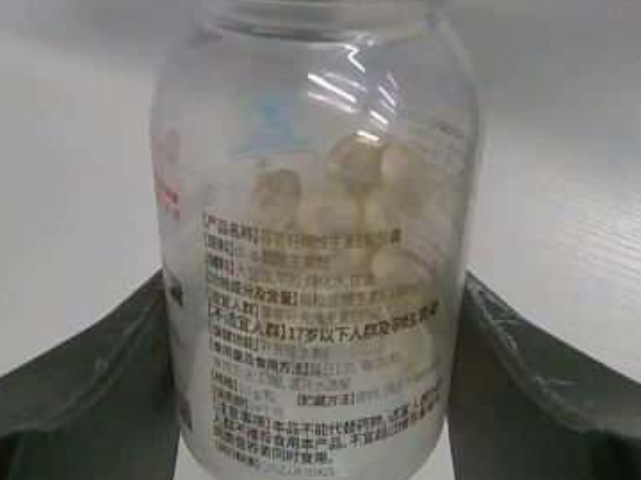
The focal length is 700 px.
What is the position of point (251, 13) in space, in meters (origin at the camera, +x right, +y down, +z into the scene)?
(-0.009, -0.029, 0.089)

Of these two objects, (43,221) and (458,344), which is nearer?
(458,344)

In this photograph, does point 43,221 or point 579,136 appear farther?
point 43,221

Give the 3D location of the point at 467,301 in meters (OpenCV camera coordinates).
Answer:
(0.025, 0.010, 0.120)

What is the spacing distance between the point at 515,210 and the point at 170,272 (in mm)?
295

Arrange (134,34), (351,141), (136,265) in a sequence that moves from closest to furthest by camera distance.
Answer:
1. (351,141)
2. (136,265)
3. (134,34)

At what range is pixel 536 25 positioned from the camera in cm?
39.5

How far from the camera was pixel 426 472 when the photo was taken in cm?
36.3

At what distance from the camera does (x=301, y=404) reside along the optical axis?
10.6 cm

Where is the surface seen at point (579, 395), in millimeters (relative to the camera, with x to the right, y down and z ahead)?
(30, 18, 81)

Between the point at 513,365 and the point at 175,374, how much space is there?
6.2 cm

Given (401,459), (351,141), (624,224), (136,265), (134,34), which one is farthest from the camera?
(134,34)

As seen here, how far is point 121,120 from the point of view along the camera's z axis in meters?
0.452

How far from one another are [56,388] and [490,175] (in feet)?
1.076

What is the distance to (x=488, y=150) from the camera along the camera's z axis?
38.8 centimetres

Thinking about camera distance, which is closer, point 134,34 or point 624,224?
point 624,224

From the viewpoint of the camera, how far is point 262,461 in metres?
0.113

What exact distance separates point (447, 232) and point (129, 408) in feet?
0.179

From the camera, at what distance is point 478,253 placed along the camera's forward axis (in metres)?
0.378

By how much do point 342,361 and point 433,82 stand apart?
0.140ft

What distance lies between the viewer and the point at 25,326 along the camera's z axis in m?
0.438

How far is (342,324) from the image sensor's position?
0.332 feet

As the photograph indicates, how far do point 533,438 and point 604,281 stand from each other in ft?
1.009
